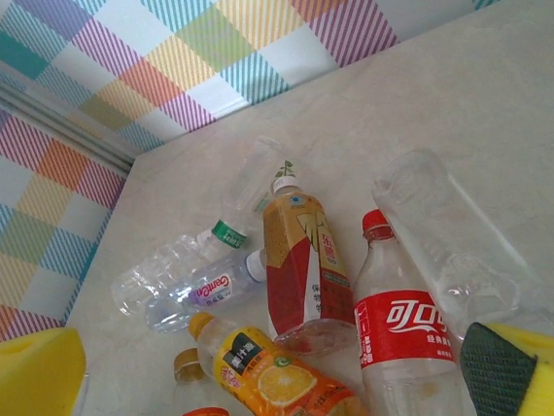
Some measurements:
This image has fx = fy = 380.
Which object has the greater depth, the surface at (131,229) or the surface at (219,184)?
The surface at (131,229)
Is the surface at (194,167) set back farther from the camera than the surface at (114,26)?
Yep
which is nearer, the surface at (407,253) or the surface at (0,101)
The surface at (407,253)
How much distance separates the camera from the surface at (148,189)?
755 mm
